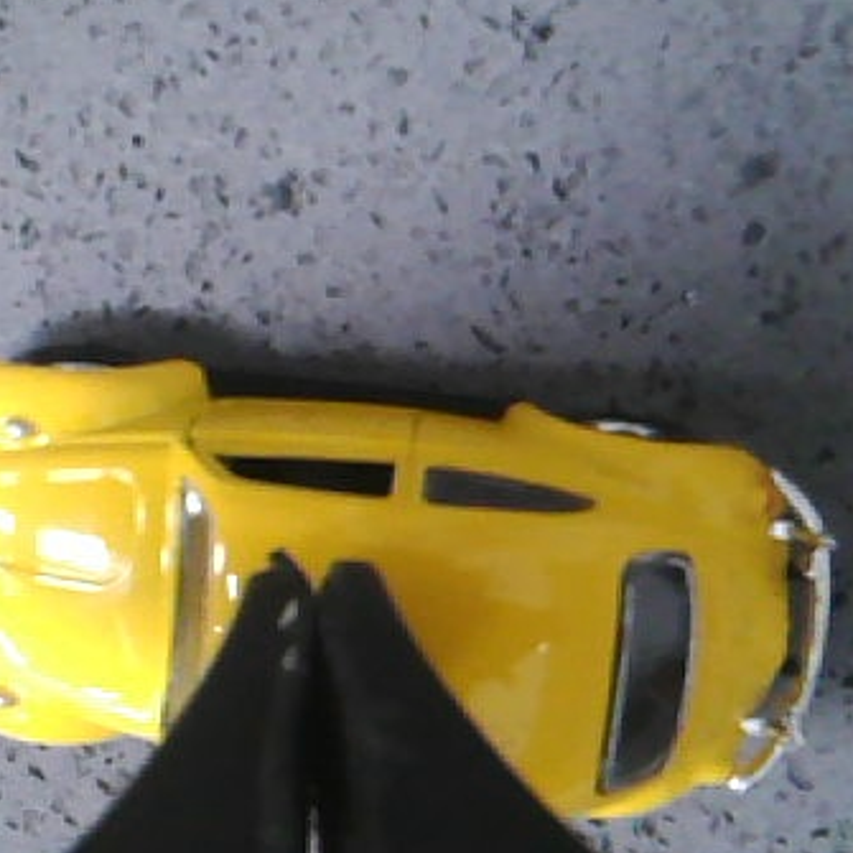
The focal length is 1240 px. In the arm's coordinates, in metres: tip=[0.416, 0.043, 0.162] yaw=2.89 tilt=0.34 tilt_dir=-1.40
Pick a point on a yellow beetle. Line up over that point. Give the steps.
Yellow beetle: at (614, 592)
Where the gripper would land: (371, 540)
Gap right in the image ≈ 0.029 m
Gap up in the image ≈ 0.001 m
Image right, in the arm's axes = (cos(yaw), sin(yaw)) = (cos(2.89), sin(2.89)) = (-0.969, 0.249)
Image up, in the arm's axes = (-sin(yaw), cos(yaw)) = (-0.249, -0.969)
Move = gap right * image right + gap up * image up = 0.029 * (-0.969, 0.249) + 0.001 * (-0.249, -0.969) = (-0.028, 0.006) m
Goal = tip + move = (0.416, 0.043) + (-0.028, 0.006) = (0.388, 0.049) m
Length of the move = sqrt((-0.028)^2 + 0.006^2) = 0.029 m
Lined up before the move (within 0.02 m)? 0.029 >= 0.02, so no
